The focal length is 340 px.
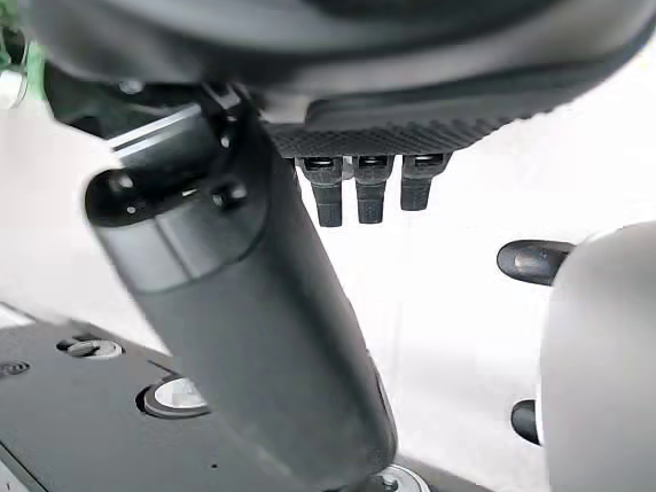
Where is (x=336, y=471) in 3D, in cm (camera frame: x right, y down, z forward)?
(0.2, 5.2, 7.7)

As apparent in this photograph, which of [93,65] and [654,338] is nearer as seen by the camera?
[93,65]

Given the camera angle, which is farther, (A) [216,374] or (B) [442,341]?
(B) [442,341]

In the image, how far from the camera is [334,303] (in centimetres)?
7.1

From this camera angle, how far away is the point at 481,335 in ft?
1.81

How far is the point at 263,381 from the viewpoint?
64mm

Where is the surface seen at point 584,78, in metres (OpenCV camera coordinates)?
(0.042, -0.028, 0.058)

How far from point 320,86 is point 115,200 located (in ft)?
0.13

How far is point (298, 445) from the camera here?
71mm

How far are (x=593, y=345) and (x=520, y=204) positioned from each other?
51.5 cm

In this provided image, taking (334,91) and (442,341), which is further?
(442,341)

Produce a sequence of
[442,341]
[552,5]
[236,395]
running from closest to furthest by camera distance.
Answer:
[552,5] → [236,395] → [442,341]

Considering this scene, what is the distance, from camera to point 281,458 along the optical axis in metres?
0.07

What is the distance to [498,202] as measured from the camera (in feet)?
1.77

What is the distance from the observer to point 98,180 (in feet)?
0.20

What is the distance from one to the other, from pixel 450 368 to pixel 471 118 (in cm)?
58.1

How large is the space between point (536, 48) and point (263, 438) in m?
0.08

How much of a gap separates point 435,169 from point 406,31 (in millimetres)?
87

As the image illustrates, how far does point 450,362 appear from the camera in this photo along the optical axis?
57.1 cm

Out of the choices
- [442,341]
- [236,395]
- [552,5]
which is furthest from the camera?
[442,341]

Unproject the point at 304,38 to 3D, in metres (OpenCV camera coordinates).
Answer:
(-0.003, -0.028, 0.047)

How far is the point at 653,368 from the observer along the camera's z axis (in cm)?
6.6
